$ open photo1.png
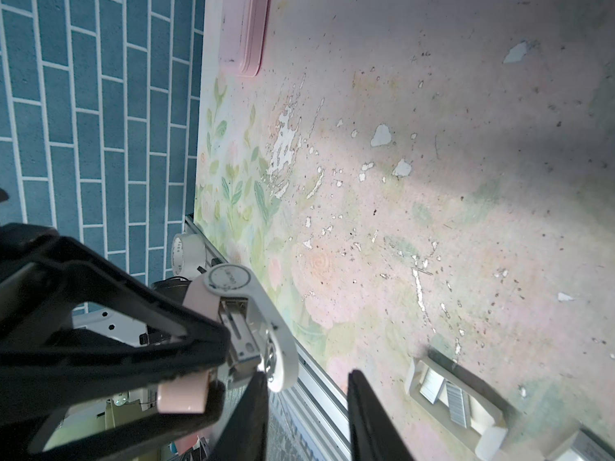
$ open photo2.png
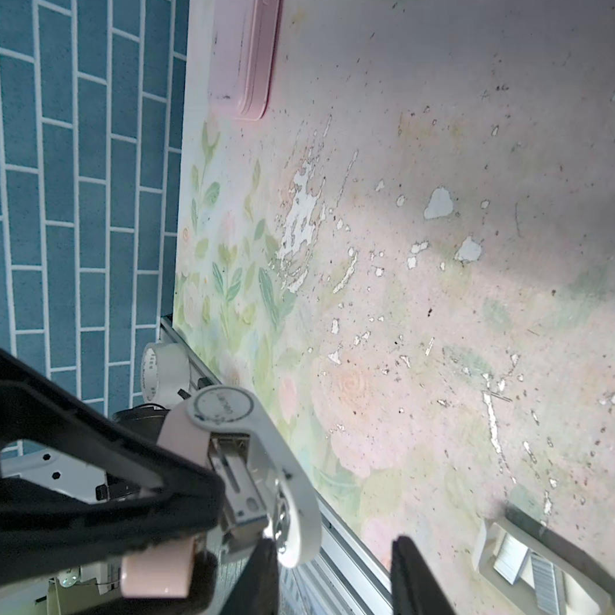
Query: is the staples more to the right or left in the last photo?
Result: right
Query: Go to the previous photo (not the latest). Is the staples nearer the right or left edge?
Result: right
